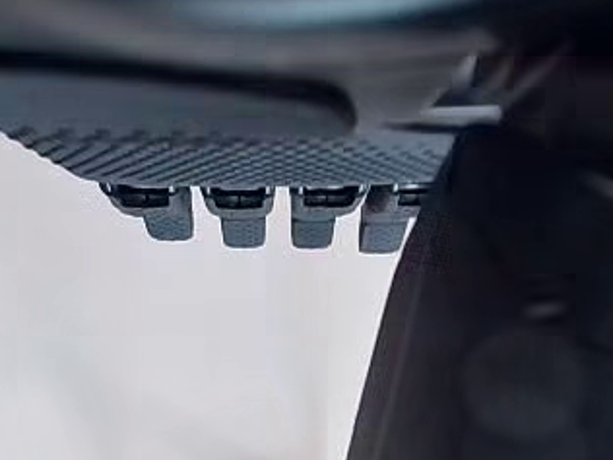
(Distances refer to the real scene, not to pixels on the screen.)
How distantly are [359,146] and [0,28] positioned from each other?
0.100 feet

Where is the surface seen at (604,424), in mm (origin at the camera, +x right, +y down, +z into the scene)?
(23, 15, 43)

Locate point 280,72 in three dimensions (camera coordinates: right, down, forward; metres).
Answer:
(-0.002, -0.011, 0.046)

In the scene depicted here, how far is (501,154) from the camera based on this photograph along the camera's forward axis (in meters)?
0.05

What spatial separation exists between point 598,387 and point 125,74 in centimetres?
4.3

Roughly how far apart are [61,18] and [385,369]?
0.133 feet

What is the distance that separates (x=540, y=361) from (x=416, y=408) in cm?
1.2

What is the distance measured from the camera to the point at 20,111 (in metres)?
0.05

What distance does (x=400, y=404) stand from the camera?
2.04 inches

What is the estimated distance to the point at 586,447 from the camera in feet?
0.14

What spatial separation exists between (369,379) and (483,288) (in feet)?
0.07

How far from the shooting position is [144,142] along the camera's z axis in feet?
0.19

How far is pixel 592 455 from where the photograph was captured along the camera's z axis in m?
0.04

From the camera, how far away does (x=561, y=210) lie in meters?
0.05

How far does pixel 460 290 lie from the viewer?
5.1cm

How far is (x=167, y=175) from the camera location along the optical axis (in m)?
0.08

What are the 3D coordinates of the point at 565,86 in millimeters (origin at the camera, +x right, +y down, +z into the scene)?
(19, -10, 46)
